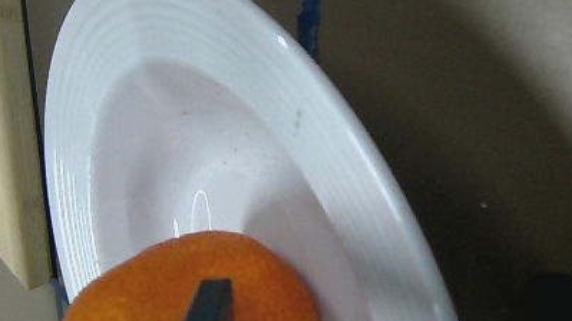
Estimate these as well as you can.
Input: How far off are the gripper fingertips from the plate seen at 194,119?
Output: 9.2 centimetres.
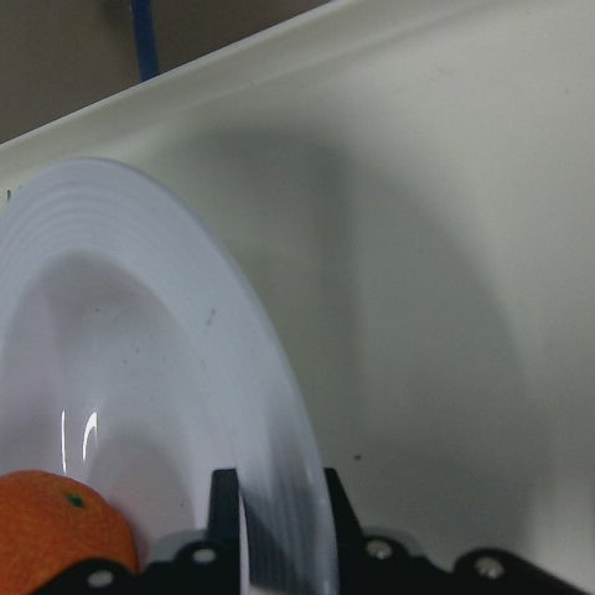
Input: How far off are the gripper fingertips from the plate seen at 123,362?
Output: 8.1 centimetres.
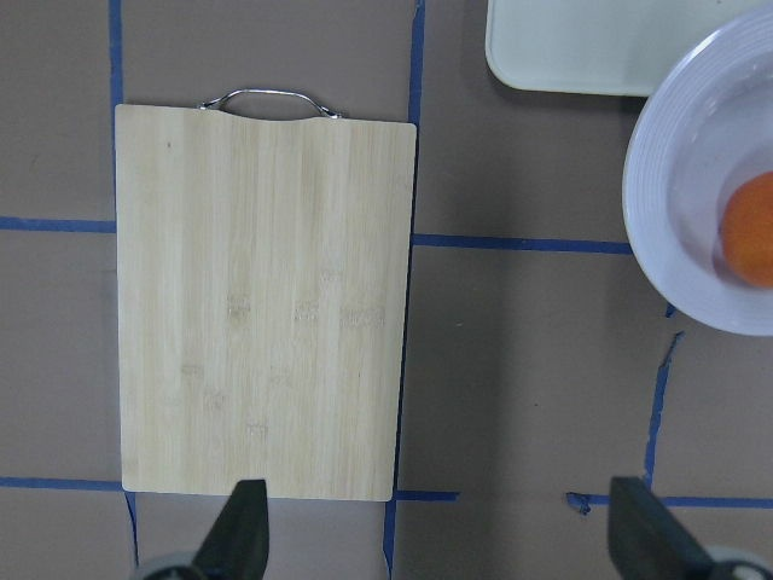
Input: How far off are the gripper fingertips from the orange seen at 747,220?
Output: 35.6 centimetres.
